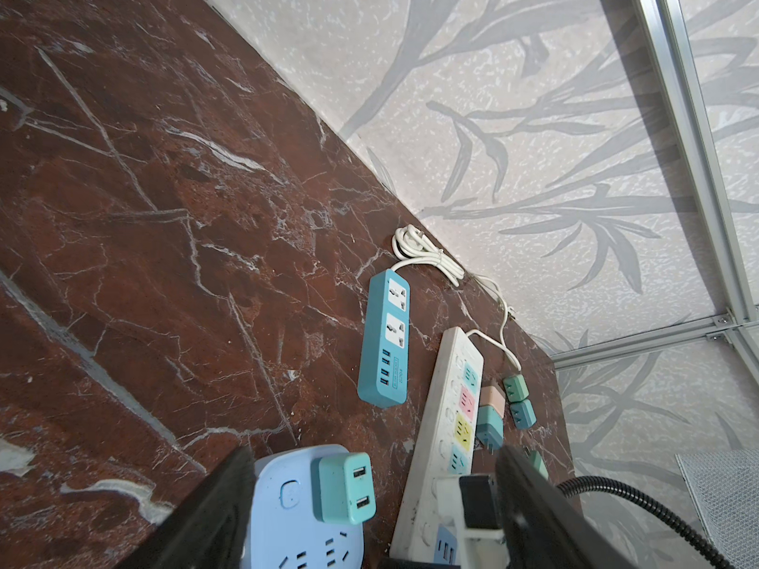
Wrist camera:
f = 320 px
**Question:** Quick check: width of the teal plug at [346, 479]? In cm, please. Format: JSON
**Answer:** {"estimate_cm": 4}

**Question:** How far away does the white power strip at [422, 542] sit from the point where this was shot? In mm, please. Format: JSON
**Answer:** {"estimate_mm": 313}

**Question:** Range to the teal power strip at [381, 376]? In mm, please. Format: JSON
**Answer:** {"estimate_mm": 351}

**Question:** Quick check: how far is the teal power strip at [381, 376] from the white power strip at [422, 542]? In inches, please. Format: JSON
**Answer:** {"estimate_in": 6}

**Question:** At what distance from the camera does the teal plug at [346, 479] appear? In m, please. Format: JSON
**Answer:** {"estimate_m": 0.23}

